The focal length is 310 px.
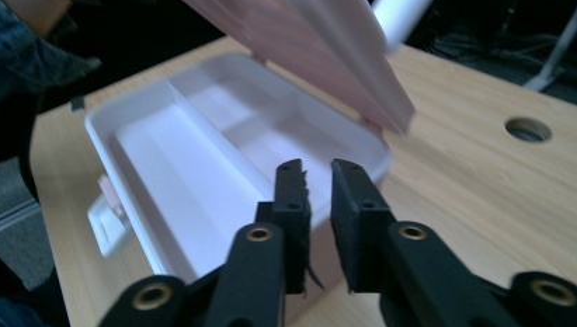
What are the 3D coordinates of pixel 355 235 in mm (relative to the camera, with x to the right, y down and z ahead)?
(16, 18, 75)

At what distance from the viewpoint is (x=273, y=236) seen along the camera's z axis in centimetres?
6.7

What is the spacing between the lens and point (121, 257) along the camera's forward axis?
0.312 metres

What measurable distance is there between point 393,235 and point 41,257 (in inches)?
58.27

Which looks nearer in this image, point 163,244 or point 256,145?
point 163,244

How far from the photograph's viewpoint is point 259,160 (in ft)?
0.782

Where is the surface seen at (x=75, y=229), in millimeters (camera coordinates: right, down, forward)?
(-240, 74, 343)

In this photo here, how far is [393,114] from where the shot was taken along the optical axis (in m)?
0.160

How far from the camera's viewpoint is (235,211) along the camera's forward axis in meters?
0.209

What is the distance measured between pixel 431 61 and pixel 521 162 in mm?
237

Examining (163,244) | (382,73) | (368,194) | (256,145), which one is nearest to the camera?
(368,194)

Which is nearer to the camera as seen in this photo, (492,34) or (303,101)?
(303,101)

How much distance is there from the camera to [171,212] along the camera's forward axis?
213mm

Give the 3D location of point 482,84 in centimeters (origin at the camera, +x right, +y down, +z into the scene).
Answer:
(28.8, -11.7, 44.7)

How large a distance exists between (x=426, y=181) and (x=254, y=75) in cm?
21.8

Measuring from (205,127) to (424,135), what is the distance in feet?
0.907

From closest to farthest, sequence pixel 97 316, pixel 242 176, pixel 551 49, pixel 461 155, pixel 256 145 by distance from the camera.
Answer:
pixel 242 176 < pixel 256 145 < pixel 97 316 < pixel 461 155 < pixel 551 49

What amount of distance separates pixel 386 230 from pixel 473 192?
0.305 metres

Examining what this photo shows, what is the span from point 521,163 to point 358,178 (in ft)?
1.144

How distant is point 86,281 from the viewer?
11.74 inches

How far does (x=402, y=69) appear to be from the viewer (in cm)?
49.6

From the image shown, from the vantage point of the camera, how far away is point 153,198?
22.3 centimetres
